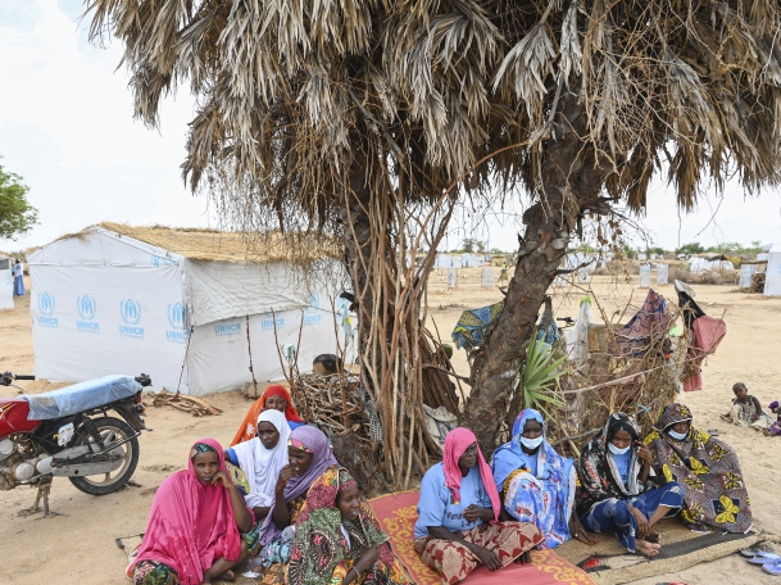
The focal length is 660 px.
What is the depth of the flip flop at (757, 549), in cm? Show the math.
Edges: (738, 551), (773, 548)
Real span: about 23.2 cm
Span in pixels = sqrt((773 - 738)^2 + (551 - 548)^2) = 35 px
Depth = focal length * real span / span in pixels = 660 * 23.2 / 35 = 437.5 cm
